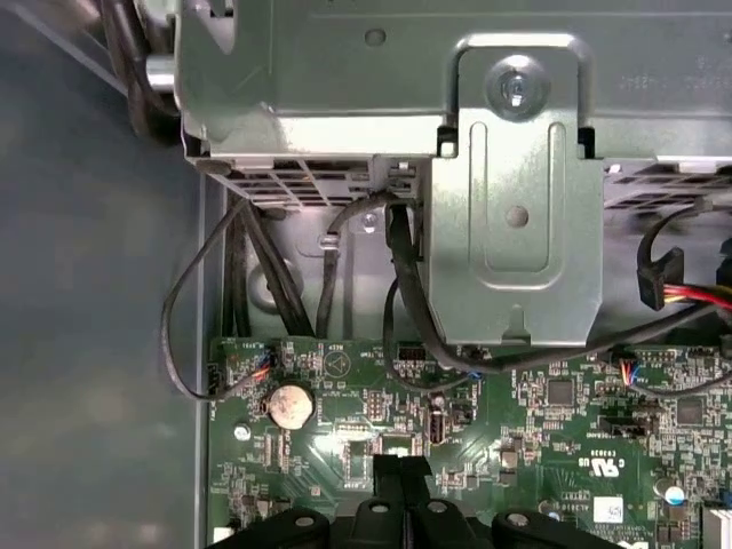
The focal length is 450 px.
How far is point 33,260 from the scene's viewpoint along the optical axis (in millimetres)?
108

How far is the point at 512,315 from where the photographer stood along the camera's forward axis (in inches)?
4.96

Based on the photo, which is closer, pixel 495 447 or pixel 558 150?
pixel 558 150

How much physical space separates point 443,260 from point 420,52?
60 mm

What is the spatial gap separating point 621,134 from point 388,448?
157 mm

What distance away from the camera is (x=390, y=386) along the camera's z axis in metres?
0.209

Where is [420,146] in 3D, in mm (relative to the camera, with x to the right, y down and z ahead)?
(16, -38, 130)

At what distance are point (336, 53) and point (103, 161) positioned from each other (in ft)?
0.253

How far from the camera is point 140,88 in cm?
12.9

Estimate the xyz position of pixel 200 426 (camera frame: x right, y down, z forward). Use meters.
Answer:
(-0.076, 0.067, 0.207)

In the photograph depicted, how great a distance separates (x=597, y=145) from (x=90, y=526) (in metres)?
0.185

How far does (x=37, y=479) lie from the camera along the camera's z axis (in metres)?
0.110

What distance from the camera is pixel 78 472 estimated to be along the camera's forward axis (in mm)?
126

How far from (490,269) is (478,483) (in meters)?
0.126

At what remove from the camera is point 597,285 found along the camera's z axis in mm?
125

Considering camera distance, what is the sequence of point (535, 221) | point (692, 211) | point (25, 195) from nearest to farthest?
1. point (25, 195)
2. point (535, 221)
3. point (692, 211)

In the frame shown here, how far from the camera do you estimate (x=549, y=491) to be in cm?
20.5

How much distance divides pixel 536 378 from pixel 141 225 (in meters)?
0.176

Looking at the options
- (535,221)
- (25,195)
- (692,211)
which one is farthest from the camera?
(692,211)

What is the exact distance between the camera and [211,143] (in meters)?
0.132

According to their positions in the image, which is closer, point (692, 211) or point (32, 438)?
point (32, 438)

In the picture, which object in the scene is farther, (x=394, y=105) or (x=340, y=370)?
(x=340, y=370)

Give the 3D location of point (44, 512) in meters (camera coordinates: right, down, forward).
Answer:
(-0.081, 0.059, 0.113)
